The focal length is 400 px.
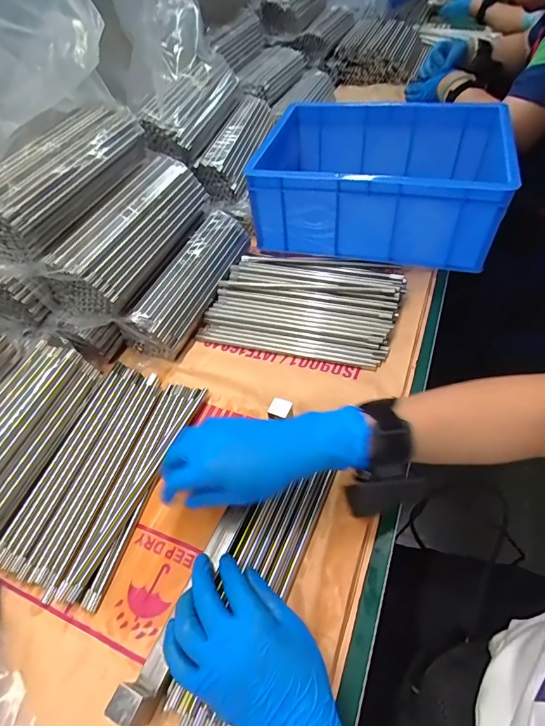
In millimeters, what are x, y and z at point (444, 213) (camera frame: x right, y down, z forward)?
(220, -192, 514)

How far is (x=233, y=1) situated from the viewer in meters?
0.93

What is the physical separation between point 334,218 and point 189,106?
10.87 inches

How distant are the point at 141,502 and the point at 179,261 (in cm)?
30.2

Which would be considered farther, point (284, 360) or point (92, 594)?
point (284, 360)

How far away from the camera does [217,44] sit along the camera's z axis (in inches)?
31.95

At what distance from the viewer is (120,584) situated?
1.181 feet

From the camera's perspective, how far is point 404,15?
61.70 inches

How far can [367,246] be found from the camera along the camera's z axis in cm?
59.3

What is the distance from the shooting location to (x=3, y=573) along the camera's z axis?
14.66 inches

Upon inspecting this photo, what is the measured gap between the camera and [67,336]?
47.3 centimetres

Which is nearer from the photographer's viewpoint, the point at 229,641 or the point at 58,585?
the point at 229,641

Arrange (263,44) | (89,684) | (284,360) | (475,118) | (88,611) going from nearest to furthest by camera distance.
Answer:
1. (89,684)
2. (88,611)
3. (284,360)
4. (475,118)
5. (263,44)

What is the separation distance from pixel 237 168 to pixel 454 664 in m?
0.67

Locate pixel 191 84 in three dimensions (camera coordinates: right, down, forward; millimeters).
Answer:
(-125, -432, 625)

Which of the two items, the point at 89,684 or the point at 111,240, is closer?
the point at 89,684

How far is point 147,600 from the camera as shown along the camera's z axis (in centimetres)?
35.0

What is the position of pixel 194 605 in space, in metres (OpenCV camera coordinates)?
(-0.059, 0.182, 0.302)

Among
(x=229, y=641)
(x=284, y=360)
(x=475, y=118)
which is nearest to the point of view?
(x=229, y=641)

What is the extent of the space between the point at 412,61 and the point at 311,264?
1158 mm

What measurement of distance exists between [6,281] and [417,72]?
43.89 inches

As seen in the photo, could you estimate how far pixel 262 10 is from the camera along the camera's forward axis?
96.1 centimetres

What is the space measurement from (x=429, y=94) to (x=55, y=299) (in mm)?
988
